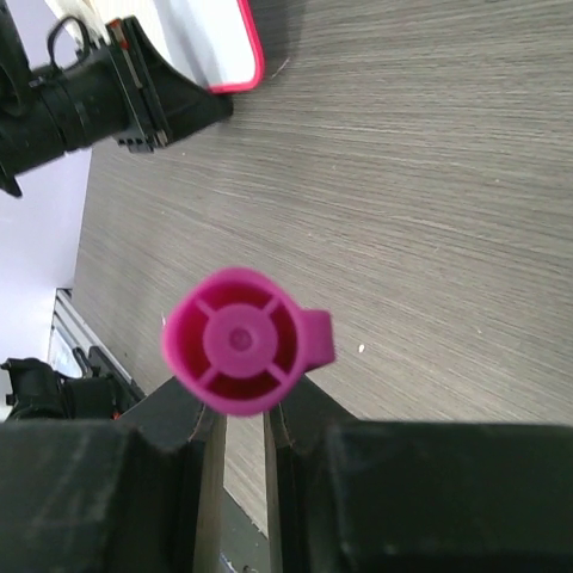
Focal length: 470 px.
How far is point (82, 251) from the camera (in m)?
0.75
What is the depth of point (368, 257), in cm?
31.5
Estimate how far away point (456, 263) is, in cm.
26.6
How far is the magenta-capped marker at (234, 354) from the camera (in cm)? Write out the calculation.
Physical size: about 1.9 cm
Edge pixels: (195, 394), (290, 298)
Apparent size = sqrt((290 - 195)^2 + (394 - 298)^2) = 135 px
Depth = focal length * physical size / apparent size = 470 * 1.9 / 135 = 6.6 cm
